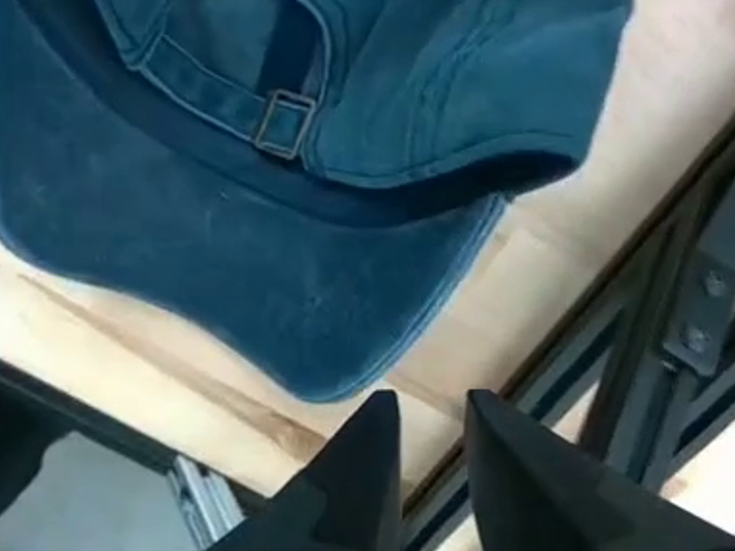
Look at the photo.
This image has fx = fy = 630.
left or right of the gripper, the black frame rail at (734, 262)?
Right
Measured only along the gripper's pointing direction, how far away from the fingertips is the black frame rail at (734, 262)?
0.087 meters
